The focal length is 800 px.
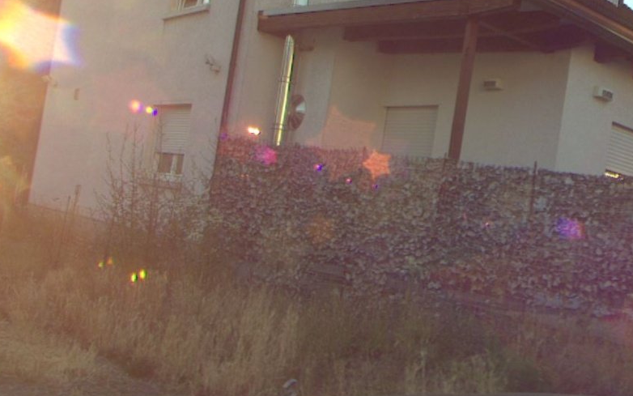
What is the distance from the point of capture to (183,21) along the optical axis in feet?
43.1

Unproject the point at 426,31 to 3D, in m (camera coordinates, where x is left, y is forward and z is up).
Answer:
(-1.30, 9.29, 1.87)

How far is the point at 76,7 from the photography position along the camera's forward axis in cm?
1735

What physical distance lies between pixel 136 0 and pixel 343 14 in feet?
20.7

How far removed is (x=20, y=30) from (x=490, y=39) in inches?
619

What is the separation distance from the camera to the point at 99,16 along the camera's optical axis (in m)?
16.2

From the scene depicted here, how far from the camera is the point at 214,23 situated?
1225 centimetres

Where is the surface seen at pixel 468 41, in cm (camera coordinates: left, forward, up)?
(-155, 800, 153)

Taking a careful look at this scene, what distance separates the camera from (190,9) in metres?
13.6

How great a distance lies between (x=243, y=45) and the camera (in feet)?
37.5

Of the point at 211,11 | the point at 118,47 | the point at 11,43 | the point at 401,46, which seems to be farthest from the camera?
the point at 11,43

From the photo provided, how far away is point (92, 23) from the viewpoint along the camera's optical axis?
16.4 m

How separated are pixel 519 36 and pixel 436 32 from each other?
1.16 meters

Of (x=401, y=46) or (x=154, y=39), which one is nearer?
(x=401, y=46)

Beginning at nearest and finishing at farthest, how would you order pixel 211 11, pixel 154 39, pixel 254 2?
pixel 254 2 < pixel 211 11 < pixel 154 39

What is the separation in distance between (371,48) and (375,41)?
0.70m

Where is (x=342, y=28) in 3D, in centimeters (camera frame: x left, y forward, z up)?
(-35, 996, 201)

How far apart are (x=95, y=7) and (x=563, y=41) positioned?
10816 millimetres

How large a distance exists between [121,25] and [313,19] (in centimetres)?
612

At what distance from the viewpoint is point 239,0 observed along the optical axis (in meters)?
11.8

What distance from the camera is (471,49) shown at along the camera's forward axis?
26.2 feet

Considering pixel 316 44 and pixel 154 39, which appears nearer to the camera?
pixel 316 44
